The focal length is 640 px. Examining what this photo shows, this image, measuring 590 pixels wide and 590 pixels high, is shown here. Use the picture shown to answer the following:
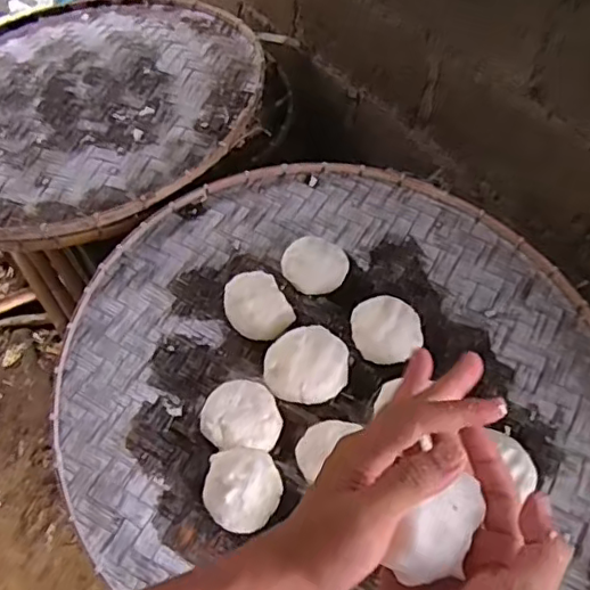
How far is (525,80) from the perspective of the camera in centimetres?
86.7

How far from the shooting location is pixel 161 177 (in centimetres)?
95.5

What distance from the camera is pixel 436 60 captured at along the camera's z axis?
965 mm

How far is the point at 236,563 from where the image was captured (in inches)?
14.13

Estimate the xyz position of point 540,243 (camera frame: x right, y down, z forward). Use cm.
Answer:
(35.9, -7.8, 100.5)

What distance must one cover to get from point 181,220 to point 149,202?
55mm

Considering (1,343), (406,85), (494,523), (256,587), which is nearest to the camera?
(256,587)

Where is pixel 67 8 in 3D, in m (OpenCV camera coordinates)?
(-0.493, -0.621, 1.321)

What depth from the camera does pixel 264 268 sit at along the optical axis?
0.907 meters

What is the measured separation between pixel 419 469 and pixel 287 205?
0.664 metres

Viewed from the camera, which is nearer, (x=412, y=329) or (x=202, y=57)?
(x=412, y=329)

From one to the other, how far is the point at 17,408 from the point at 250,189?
0.846m

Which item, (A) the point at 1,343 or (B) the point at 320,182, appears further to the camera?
(A) the point at 1,343

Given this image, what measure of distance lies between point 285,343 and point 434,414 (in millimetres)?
457

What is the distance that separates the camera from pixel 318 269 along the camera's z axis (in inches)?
34.87

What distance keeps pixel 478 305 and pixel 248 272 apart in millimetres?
317

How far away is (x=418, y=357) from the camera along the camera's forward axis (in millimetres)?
449

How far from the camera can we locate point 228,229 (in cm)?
93.3

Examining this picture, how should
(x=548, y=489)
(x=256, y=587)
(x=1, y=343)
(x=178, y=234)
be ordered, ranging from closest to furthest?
(x=256, y=587) < (x=548, y=489) < (x=178, y=234) < (x=1, y=343)

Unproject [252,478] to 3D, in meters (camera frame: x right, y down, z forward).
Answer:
(-0.050, 0.208, 0.721)

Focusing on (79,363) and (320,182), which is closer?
(79,363)

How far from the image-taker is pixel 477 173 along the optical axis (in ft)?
3.461

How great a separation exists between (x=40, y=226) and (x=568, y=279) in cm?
76.8
